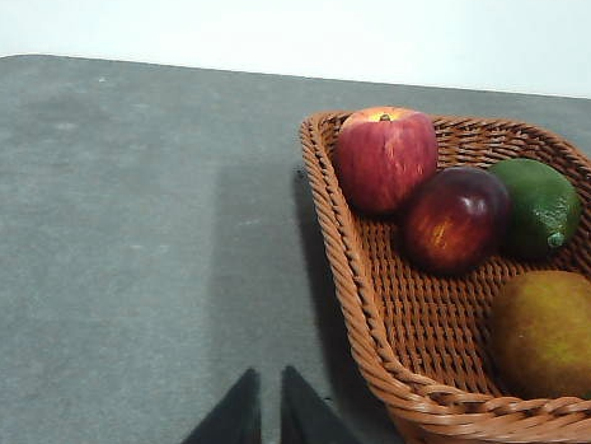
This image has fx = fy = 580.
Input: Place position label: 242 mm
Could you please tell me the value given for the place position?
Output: The place position value is 242 mm.
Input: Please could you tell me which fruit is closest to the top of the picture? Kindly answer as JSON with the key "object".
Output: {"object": "apple"}
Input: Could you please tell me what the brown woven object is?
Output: It is a wicker-style basket with fruit in it.
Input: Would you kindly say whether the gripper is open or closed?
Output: The gripper looks nearly closed, with just a narrow gap between its fingertips.
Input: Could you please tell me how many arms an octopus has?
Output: Eight arms
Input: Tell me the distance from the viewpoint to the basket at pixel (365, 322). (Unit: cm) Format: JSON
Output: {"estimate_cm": 22.6}
